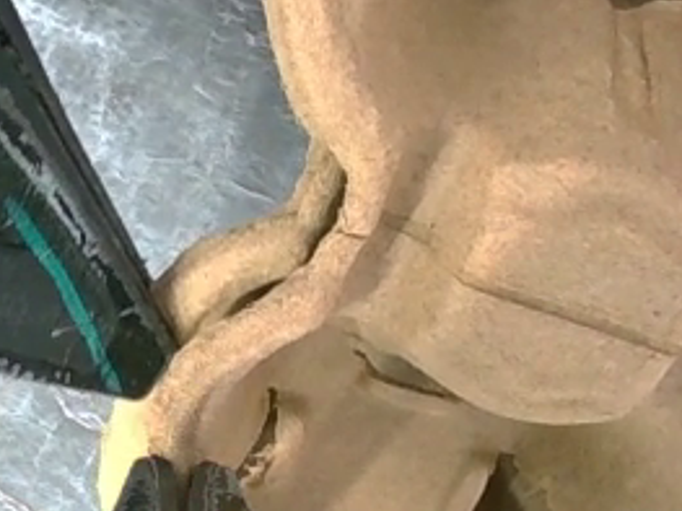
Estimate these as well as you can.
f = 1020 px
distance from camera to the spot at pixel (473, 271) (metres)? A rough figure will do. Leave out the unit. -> 0.14
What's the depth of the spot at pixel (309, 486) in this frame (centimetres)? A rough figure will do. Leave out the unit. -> 17
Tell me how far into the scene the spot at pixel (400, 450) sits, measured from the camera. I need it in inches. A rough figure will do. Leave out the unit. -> 7
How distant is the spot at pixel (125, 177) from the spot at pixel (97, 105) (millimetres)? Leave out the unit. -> 19
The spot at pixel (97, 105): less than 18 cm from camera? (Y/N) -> N
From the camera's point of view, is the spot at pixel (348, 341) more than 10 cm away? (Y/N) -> Y
